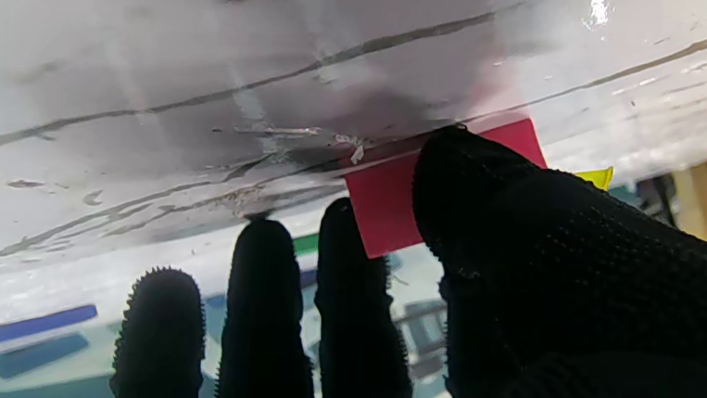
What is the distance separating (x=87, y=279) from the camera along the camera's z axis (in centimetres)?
16.6

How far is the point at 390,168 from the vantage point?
0.091 metres

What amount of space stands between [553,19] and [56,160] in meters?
0.061

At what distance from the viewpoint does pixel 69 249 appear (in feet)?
0.365

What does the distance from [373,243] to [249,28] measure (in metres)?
0.056

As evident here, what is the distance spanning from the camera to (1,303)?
163 millimetres

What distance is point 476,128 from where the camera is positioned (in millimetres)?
97

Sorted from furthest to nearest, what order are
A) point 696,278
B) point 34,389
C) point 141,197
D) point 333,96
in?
point 34,389 → point 141,197 → point 333,96 → point 696,278

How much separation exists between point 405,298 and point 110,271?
64.8 centimetres

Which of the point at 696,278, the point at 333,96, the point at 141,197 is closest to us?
the point at 696,278

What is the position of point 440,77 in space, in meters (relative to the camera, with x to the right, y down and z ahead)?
(0.012, -0.016, 0.068)

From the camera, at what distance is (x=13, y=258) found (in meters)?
0.107

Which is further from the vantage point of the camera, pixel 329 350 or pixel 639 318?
pixel 329 350

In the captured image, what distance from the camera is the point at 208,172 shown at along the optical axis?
8.4cm

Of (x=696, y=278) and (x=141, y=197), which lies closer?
(x=696, y=278)

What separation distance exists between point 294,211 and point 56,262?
54 millimetres

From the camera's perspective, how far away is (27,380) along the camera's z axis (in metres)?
0.562

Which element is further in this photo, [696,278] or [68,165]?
[68,165]

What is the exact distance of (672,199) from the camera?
3.507ft

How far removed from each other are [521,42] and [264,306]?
72mm

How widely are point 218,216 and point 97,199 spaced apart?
3.8cm

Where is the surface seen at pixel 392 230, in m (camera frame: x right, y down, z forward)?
(0.007, 0.006, 0.093)

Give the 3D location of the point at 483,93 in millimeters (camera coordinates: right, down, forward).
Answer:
(21, -17, 80)
